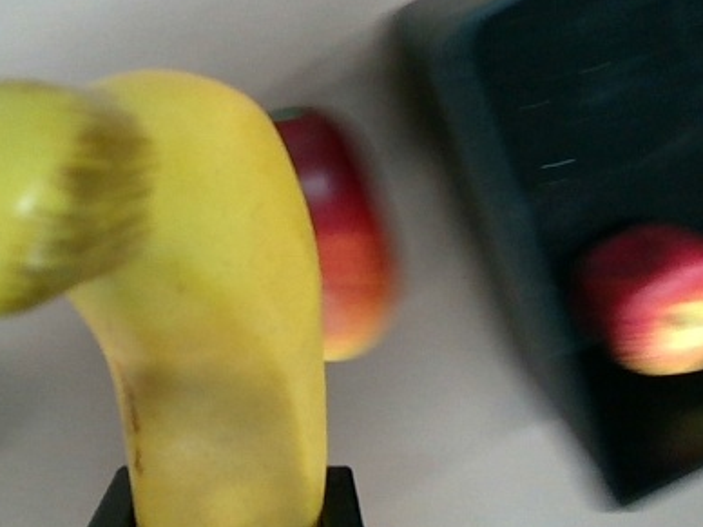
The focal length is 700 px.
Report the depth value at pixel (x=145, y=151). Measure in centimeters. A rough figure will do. Approximately 12 centimeters
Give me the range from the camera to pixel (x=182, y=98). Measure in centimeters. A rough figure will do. Approximately 13 centimeters
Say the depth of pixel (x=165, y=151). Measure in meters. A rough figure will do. Approximately 0.12 meters
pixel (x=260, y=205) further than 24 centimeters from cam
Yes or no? No
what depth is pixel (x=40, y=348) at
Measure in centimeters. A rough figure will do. Approximately 33 centimeters
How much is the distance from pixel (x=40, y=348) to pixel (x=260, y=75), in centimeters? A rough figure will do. Approximately 17 centimeters
